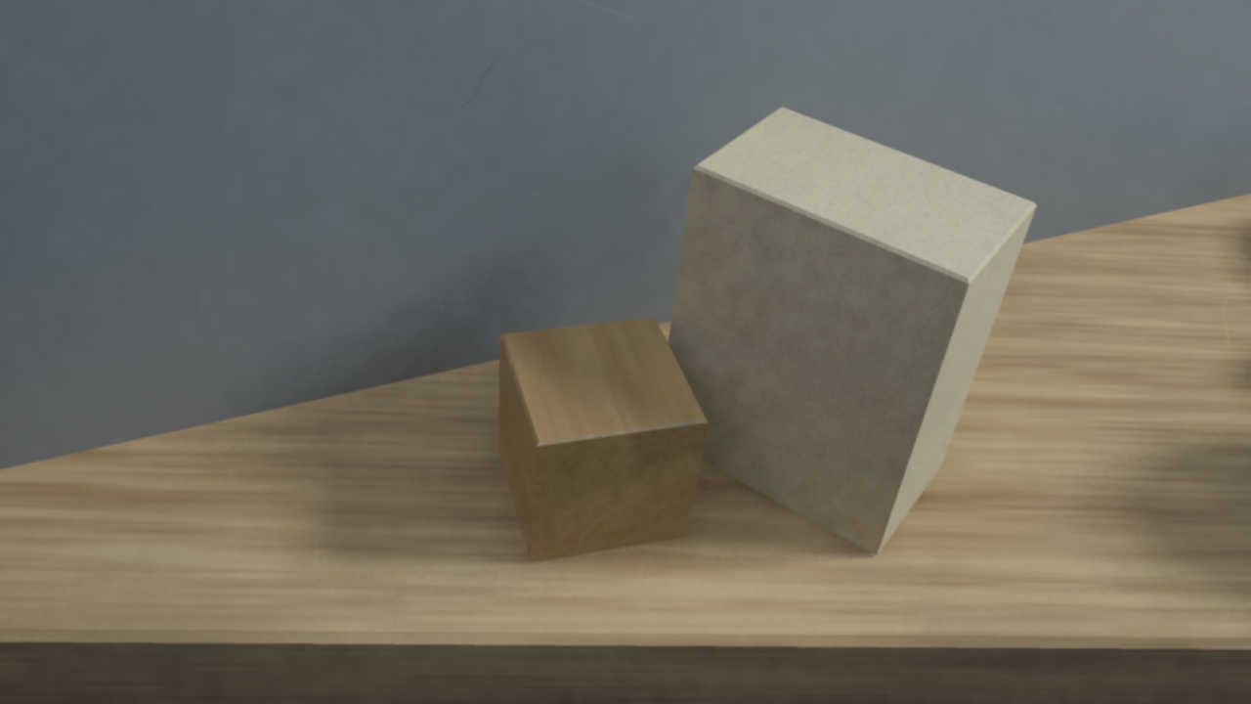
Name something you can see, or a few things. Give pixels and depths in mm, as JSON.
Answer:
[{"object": "cube", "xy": [597, 437], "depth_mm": 256}]

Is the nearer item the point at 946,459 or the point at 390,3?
the point at 390,3

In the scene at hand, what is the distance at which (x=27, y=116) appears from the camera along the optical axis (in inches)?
9.34

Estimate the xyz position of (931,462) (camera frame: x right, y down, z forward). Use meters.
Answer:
(0.081, 0.029, 0.298)

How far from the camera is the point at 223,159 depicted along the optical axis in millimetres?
261

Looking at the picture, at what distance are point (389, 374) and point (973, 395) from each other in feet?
0.57

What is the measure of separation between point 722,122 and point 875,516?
0.12 meters

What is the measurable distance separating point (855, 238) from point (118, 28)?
0.16 metres

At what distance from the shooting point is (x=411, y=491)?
0.960 feet

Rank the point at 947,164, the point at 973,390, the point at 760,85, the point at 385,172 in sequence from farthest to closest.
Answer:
1. the point at 947,164
2. the point at 973,390
3. the point at 760,85
4. the point at 385,172

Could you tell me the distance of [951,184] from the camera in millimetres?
265

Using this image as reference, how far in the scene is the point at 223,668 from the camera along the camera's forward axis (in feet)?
0.85

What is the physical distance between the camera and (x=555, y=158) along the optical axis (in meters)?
0.30

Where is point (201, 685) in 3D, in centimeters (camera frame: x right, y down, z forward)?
(-9.9, 7.8, 26.4)

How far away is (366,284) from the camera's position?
0.30 metres

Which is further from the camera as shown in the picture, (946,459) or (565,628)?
(946,459)

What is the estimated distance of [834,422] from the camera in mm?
275
